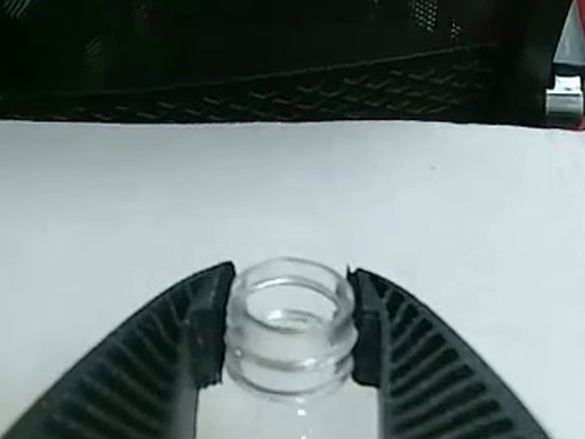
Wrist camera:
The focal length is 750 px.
Query: Check: pixel column 0, row 346 nearer than 20 centimeters to camera?
Result: no
Query: Check: pixel column 522, row 9 nearer than 90 centimeters to camera?
Result: yes
Query: Check: pixel column 577, row 169 nearer than 60 centimeters to camera?
Result: yes
Query: Check: pixel column 279, row 184 nearer than 20 centimeters to camera?
Result: no
Query: Check: pixel column 189, row 252 nearer than 14 centimeters to camera?
Result: no
Query: Check: pixel column 82, row 304 nearer than 20 centimeters to camera?
Result: no
Query: How far does the camera sit from pixel column 410, row 149? [cm] Just the number.
Result: 38.7
